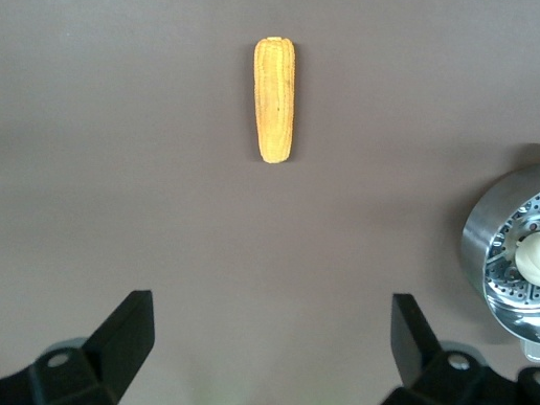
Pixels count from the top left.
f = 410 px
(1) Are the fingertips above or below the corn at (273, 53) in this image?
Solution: Below.
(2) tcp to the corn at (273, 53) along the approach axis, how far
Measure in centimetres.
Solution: 33.5 centimetres.
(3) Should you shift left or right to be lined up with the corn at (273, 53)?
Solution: Left.
